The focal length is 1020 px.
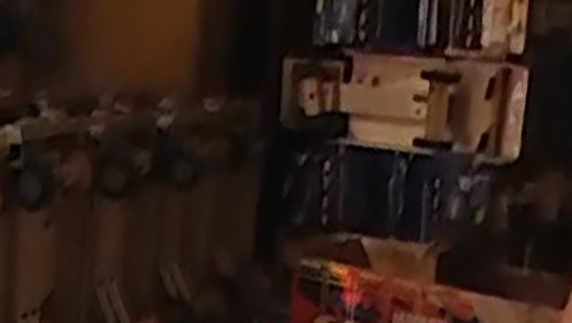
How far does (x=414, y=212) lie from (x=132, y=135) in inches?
16.54

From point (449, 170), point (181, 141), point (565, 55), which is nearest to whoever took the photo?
point (181, 141)

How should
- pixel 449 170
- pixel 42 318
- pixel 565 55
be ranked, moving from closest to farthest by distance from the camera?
pixel 42 318
pixel 449 170
pixel 565 55

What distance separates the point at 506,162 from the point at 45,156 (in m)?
0.633

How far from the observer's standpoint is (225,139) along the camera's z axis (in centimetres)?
127.8

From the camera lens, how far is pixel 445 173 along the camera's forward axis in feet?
4.400

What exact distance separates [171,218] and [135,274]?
3.33 inches

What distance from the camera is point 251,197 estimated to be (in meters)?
1.360

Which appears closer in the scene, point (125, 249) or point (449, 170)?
point (125, 249)

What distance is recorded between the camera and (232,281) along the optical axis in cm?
134.0

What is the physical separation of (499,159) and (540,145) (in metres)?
0.098

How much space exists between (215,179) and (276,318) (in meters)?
0.247

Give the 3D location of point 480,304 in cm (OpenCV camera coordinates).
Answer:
(20.5, 15.1, 109.4)

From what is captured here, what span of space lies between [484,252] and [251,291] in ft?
1.017

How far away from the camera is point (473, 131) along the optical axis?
1.348 meters

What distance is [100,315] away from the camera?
1.142m

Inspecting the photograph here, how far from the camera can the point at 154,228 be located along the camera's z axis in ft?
3.894

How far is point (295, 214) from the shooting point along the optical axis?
1.408 meters

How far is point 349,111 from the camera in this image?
1446 mm

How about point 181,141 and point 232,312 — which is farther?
point 232,312

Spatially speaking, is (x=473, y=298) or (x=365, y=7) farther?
(x=365, y=7)

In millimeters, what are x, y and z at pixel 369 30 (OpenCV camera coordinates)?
(109, -173, 1367)

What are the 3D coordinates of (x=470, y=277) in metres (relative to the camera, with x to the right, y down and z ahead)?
(0.230, 0.145, 1.291)
